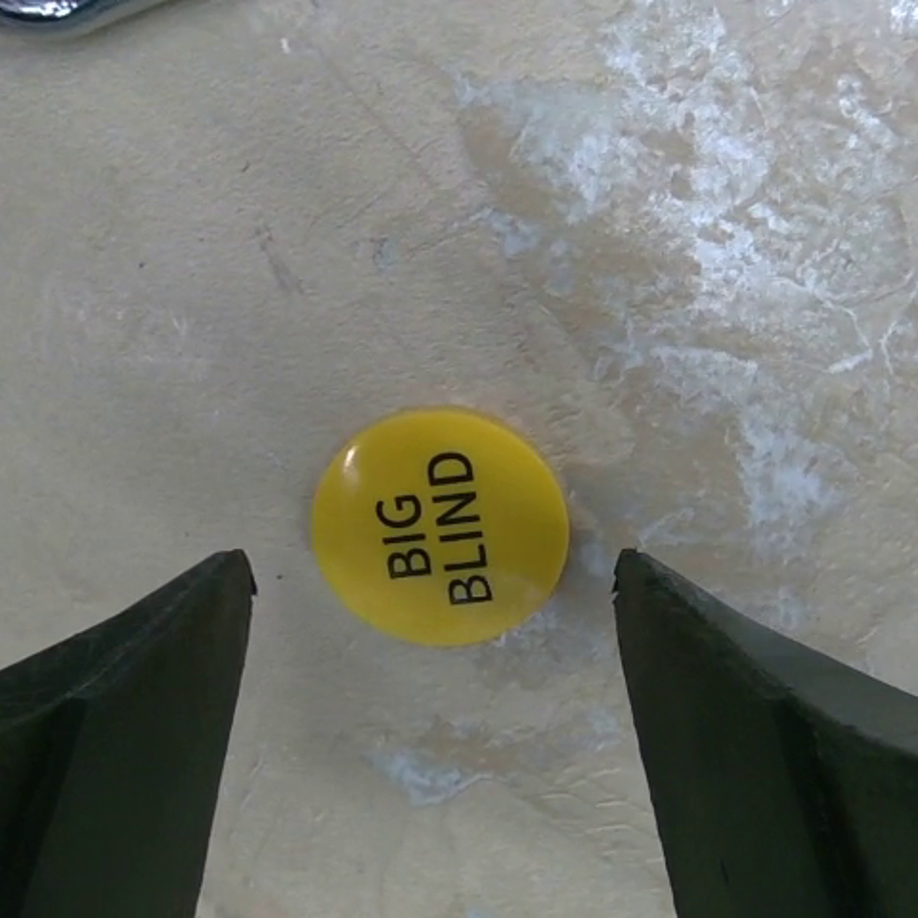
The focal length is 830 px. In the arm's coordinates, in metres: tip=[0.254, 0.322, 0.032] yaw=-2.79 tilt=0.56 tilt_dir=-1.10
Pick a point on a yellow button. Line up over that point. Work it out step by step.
Yellow button: pixel (437, 515)
Going straight down, the gripper lands at: (434, 580)
Offset right in the picture ≈ 0.001 m
Offset up in the picture ≈ 0.014 m
Picture right, in the arm's axes = (cos(yaw), sin(yaw)) = (cos(-2.79), sin(-2.79)) = (-0.939, -0.344)
Picture up, in the arm's axes = (-sin(yaw), cos(yaw)) = (0.344, -0.939)
Move = offset right × picture right + offset up × picture up = 0.001 × (-0.939, -0.344) + 0.014 × (0.344, -0.939) = (0.004, -0.013) m
Goal = tip + move = (0.254, 0.322) + (0.004, -0.013) = (0.258, 0.309) m
Distance to move = √(0.004² + (-0.013)²) = 0.014 m
Lined up before moving (within 0.02 m)? 0.014 < 0.02, so yes
